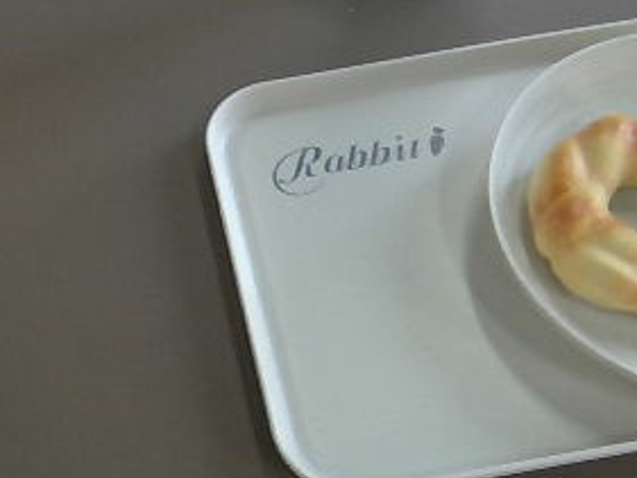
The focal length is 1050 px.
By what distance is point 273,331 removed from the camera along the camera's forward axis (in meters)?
0.47

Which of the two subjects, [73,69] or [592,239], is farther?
[73,69]

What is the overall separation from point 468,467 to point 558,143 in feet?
0.53

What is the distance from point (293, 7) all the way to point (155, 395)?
0.24 meters

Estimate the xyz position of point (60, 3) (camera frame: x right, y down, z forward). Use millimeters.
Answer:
(-144, -132, 585)

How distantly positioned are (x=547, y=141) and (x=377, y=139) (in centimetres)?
8.0

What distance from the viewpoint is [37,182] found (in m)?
0.51

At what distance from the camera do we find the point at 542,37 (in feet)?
1.85

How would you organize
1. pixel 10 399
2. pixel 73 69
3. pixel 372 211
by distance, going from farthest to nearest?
1. pixel 73 69
2. pixel 372 211
3. pixel 10 399

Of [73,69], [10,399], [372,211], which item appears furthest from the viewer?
[73,69]

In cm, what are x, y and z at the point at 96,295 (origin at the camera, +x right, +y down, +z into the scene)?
(-10.2, 2.6, 47.8)

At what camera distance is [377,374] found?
458 mm

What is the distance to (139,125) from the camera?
1.759 feet

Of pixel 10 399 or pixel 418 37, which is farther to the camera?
pixel 418 37

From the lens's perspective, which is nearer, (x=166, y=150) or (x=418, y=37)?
(x=166, y=150)

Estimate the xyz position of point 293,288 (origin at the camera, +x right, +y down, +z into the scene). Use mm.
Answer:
(-11, 23, 482)

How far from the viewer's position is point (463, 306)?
1.575 feet

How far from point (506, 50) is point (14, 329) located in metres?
0.28

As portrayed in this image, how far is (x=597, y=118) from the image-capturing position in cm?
53.9

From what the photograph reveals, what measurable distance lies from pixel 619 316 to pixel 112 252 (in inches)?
9.00

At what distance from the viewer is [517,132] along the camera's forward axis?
1.719ft

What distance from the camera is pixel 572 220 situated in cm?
47.0

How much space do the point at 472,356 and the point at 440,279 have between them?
0.135 feet
